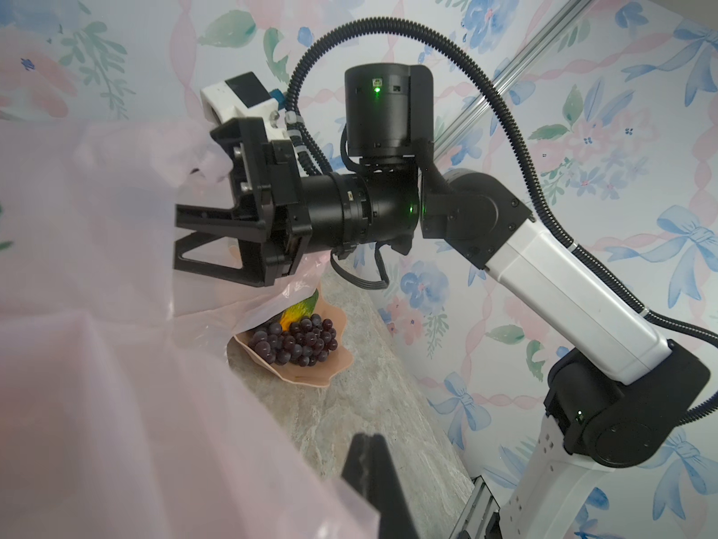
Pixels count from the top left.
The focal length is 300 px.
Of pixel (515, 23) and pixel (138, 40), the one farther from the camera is pixel (515, 23).
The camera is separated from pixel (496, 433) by 71.7 cm.
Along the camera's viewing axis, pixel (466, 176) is 24.1 cm out.
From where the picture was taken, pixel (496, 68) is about 79.0 cm away.
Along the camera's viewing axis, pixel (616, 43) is 69.0 cm out.
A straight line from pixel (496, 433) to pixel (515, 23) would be 93.5 cm long.
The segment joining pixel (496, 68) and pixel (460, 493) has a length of 97.0 cm.
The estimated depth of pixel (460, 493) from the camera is 61.5 cm.
